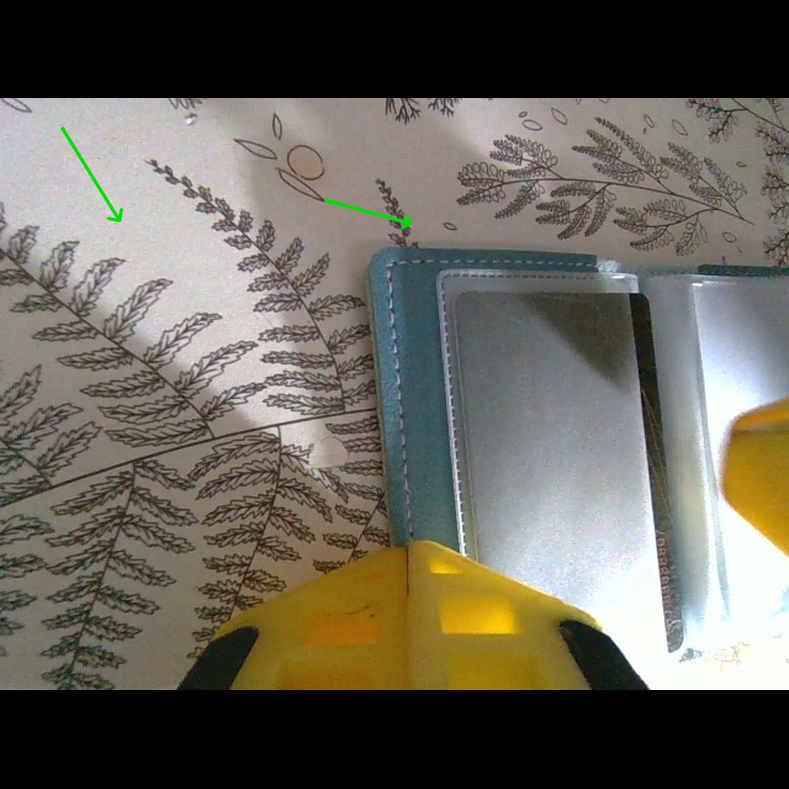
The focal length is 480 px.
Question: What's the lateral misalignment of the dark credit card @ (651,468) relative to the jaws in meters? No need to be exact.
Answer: right: 0.06

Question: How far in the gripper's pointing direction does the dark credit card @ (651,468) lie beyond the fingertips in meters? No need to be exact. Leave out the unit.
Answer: 0.03

